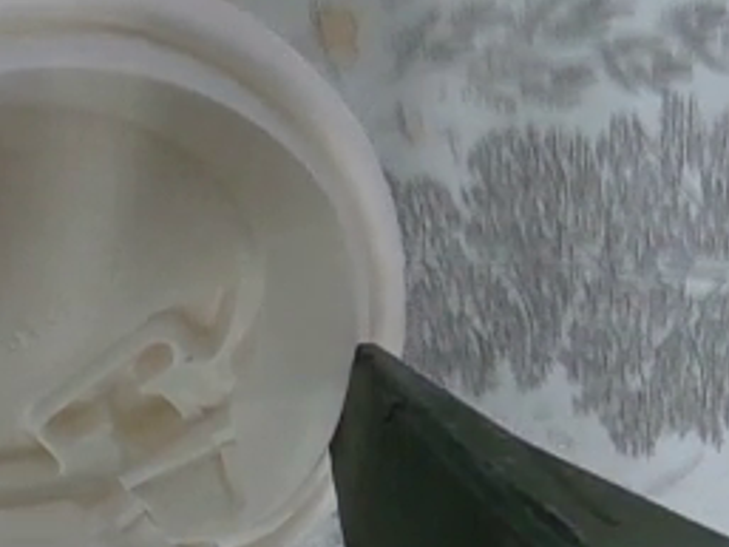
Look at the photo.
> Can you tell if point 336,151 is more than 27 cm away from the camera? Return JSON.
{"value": false}
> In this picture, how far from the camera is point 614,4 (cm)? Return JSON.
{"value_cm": 38.0}
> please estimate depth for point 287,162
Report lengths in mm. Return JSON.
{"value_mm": 136}
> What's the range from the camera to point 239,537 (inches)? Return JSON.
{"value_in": 6.2}
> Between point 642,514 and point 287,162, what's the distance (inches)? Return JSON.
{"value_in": 2.1}
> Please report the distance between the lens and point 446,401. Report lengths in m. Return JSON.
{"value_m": 0.128}
